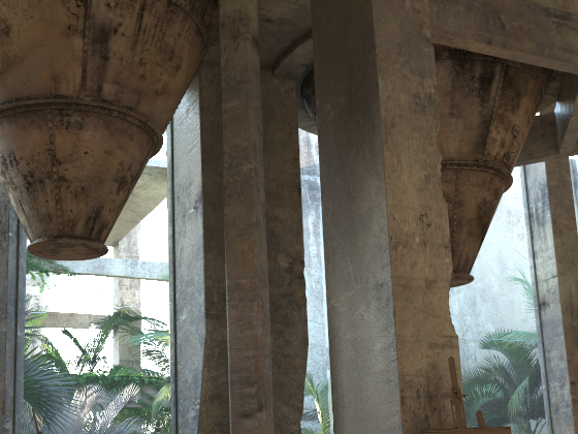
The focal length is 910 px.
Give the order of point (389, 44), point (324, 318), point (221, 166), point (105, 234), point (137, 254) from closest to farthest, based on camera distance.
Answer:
1. point (389, 44)
2. point (105, 234)
3. point (221, 166)
4. point (324, 318)
5. point (137, 254)

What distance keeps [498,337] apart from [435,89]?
154ft

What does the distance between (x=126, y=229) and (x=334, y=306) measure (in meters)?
46.3

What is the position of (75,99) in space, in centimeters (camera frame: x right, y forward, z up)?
(-206, 883, 112)

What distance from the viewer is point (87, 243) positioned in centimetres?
914

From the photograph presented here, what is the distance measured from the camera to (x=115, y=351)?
51469 mm

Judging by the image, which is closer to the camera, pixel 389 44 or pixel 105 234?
pixel 389 44

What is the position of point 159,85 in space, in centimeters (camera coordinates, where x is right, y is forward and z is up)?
(-133, 945, 134)

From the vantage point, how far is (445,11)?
9771 mm

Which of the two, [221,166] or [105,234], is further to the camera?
[221,166]

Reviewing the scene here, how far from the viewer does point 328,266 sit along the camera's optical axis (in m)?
8.36

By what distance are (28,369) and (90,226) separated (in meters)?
33.2

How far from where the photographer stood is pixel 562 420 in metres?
14.8

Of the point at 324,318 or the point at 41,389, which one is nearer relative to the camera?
the point at 41,389

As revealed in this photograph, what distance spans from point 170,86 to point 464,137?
3.59 metres

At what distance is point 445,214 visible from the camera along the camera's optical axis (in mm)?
7851

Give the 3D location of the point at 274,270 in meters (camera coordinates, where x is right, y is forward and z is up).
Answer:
(-0.18, 10.98, -0.65)

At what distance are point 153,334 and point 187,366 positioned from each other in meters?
35.2

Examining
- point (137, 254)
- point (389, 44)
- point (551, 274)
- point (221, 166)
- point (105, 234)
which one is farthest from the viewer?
point (137, 254)

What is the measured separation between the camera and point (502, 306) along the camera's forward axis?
59084mm

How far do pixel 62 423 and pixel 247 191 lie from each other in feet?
112

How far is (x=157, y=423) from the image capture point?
157 ft

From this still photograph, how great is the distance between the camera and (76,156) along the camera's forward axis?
8.96m
